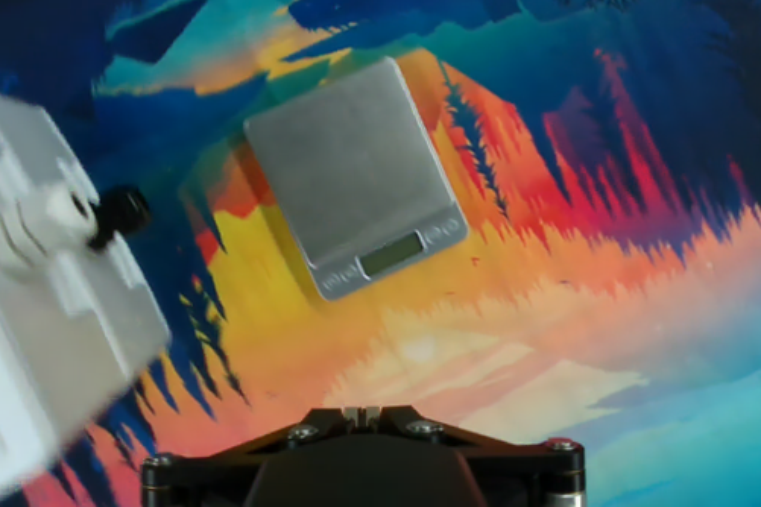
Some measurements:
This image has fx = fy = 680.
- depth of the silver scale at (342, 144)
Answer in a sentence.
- From the viewpoint of this photo, the silver scale at (342, 144) is 39.5 centimetres away.
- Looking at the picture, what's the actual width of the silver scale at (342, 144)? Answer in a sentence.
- Edge to edge, the silver scale at (342, 144) spans 9.4 centimetres.
